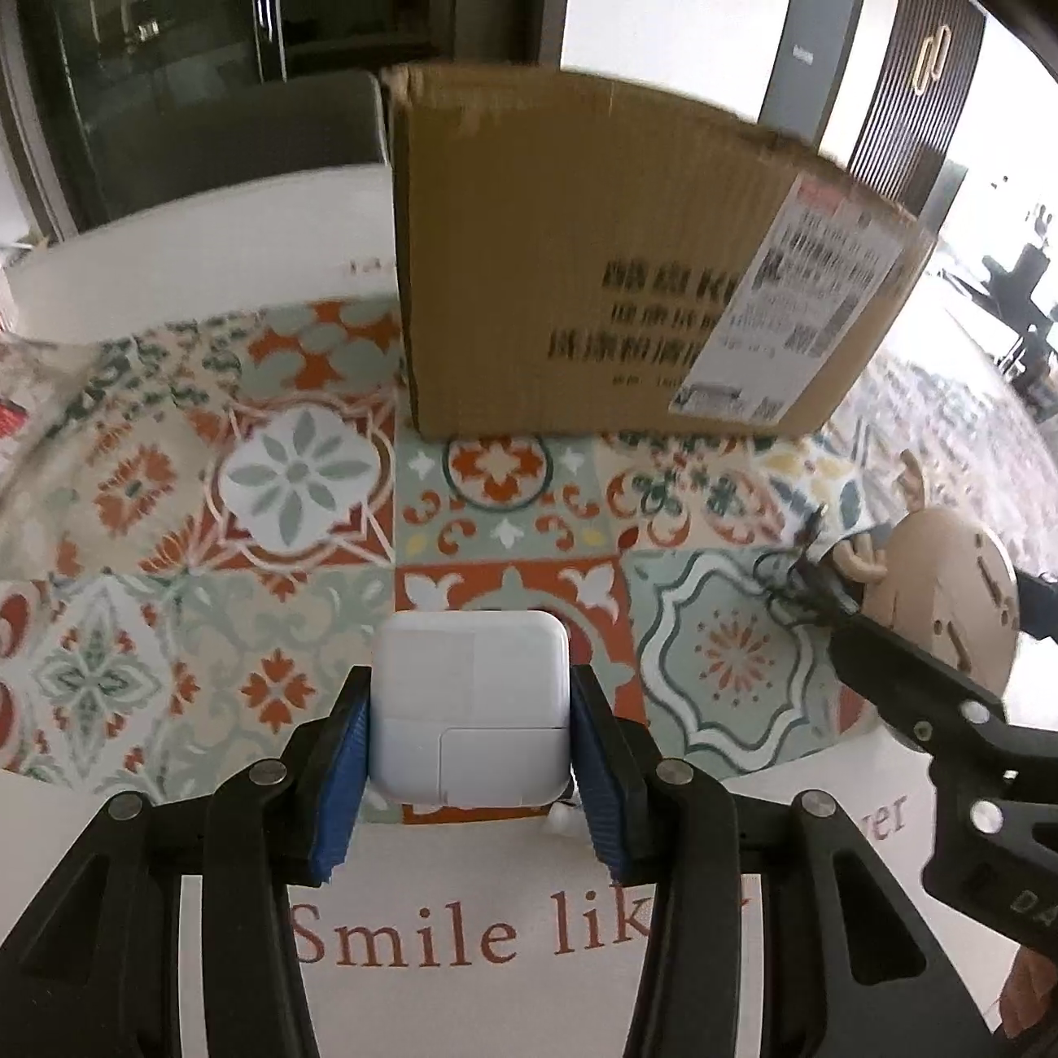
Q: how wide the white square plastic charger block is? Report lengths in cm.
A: 4.3
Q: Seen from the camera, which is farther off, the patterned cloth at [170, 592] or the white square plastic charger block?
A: patterned cloth
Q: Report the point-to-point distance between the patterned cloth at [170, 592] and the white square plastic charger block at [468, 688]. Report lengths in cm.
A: 15.7
